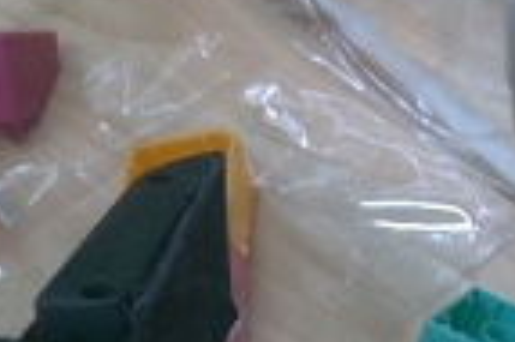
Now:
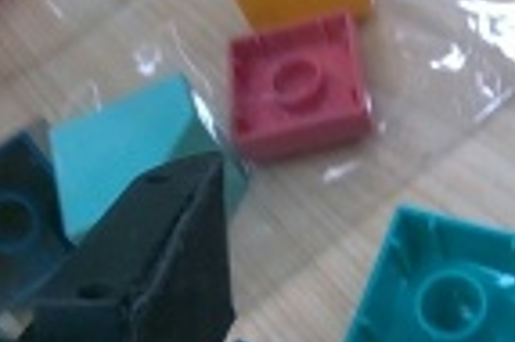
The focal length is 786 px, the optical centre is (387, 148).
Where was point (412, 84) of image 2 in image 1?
[298, 319]
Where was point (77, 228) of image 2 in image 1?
out of view
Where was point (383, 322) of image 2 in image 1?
out of view
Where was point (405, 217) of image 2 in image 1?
out of view
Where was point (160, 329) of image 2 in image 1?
on the gripper
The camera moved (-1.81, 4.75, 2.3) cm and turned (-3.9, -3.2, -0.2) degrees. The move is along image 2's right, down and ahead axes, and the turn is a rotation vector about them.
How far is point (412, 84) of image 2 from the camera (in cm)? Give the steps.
Same point in image 1: (298, 319)
Lens distortion: small
Corrected for the turn = (298, 319) rotated by (3.9, 3.2, 0.2) degrees = (343, 263)
Disparity in y = 263 - 84 = 179 px
Pixels from centre = 263 - 148 = 115 px
Depth = (focal length * move down - pixels from centre * move ahead) / disparity = (786 * 4.75 - 115 * 2.3) / 179 = (3733.5 - 264.5) / 179 = 3469 / 179 = 19.4 cm
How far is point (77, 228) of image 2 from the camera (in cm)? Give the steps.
Same point in image 1: out of view, so can't triangulate
Depth: about 14.9 cm
